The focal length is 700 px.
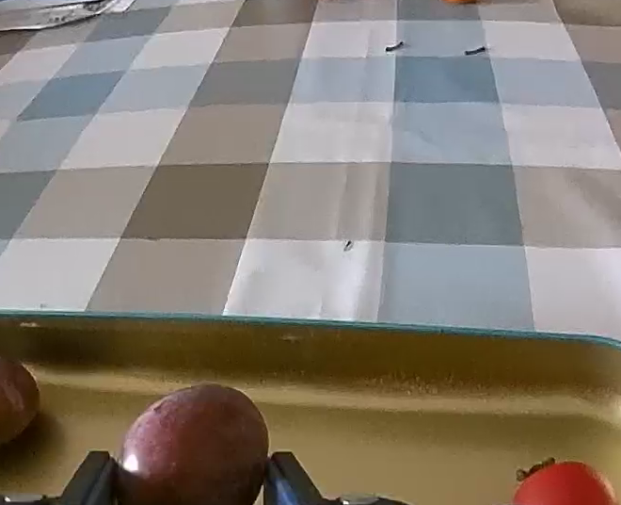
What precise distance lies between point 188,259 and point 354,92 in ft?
0.563

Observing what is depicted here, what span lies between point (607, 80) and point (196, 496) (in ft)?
1.328

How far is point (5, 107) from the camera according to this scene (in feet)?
1.580

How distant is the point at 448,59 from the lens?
0.458 m

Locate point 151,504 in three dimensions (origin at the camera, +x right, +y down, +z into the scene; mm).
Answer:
(-28, 46, 119)

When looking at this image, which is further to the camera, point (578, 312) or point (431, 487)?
point (578, 312)

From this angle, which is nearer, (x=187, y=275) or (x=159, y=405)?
(x=159, y=405)

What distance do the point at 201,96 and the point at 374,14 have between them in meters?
0.168

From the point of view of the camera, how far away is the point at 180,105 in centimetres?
44.4

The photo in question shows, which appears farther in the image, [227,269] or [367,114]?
[367,114]

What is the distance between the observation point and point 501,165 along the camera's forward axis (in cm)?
36.0

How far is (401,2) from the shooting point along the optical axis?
54.4 cm

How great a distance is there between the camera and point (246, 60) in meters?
0.486

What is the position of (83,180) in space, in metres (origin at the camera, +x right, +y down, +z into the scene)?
(-0.130, -0.043, 0.389)

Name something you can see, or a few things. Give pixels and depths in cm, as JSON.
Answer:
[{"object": "red tomato", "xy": [569, 501], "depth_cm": 18.4}, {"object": "dark purple plum", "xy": [193, 473], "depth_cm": 12.1}, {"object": "tray", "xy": [459, 358], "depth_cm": 23.6}]

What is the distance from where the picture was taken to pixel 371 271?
0.308 meters

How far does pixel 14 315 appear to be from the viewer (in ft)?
0.849

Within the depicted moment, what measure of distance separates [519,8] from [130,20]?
0.329 m
